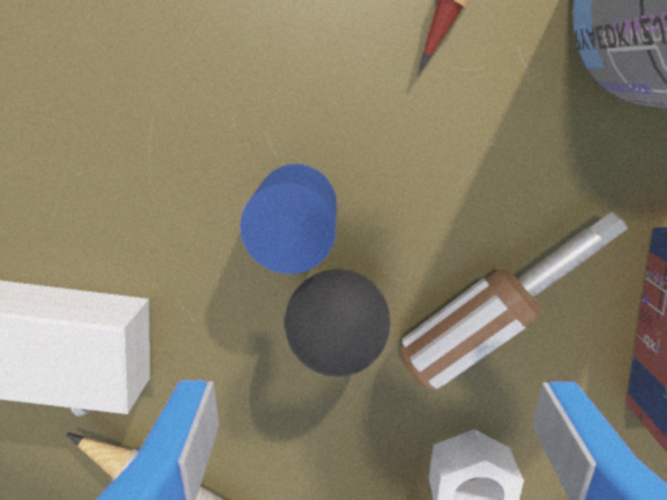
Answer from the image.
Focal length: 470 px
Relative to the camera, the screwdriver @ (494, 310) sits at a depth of 183 mm.
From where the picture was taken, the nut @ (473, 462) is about 218 mm away.
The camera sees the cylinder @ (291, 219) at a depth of 162 mm.
